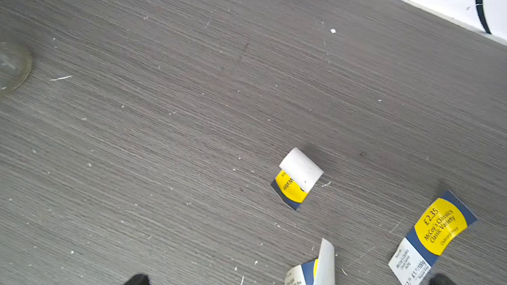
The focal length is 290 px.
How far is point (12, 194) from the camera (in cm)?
29.9
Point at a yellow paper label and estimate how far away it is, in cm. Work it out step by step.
Pixel: (441, 222)
Edges: (422, 244), (456, 208)
Size in pixels = √((456 − 422)² + (244 − 208)²) = 50 px
Real size ≈ 5.5 cm
Distance = focal length × real size ÷ size in pixels = 290 × 5.5 ÷ 50 = 31.9 cm
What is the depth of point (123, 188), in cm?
31.2
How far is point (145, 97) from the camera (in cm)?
35.2
